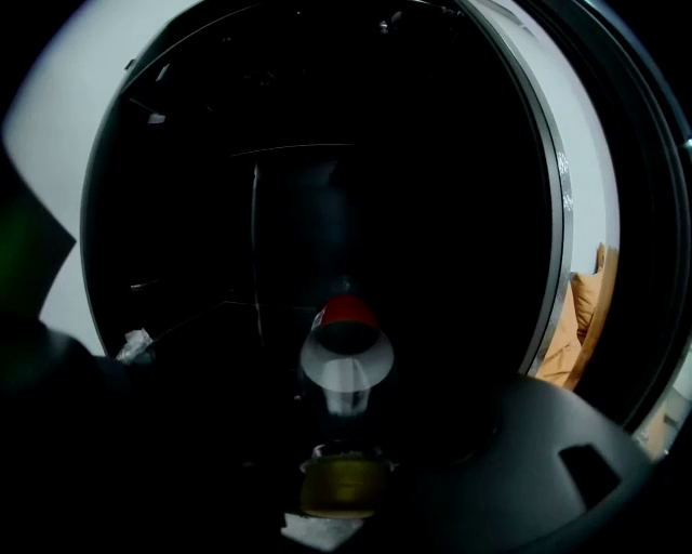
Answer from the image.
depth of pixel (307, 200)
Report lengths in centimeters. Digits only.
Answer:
29.5
